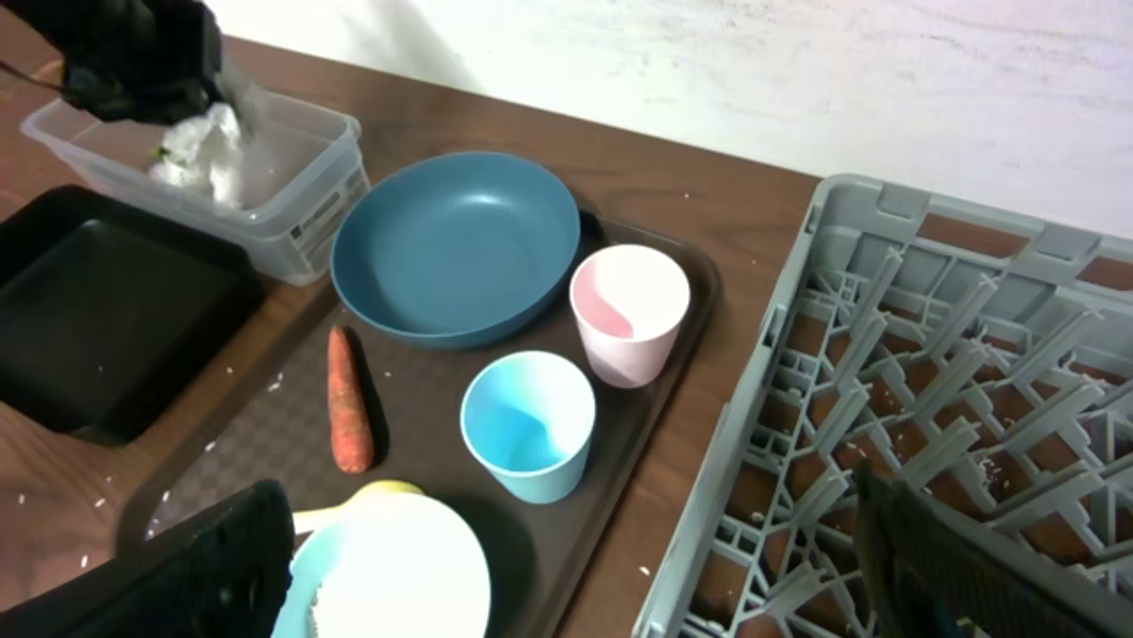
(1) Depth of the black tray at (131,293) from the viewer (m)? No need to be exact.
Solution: About 0.52 m.
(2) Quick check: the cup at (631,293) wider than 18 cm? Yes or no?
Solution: no
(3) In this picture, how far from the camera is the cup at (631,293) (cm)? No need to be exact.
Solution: That's 40 cm.
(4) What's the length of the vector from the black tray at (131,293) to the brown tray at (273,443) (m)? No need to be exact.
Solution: ~0.24 m
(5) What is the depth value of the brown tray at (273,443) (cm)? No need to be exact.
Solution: About 42 cm from the camera.
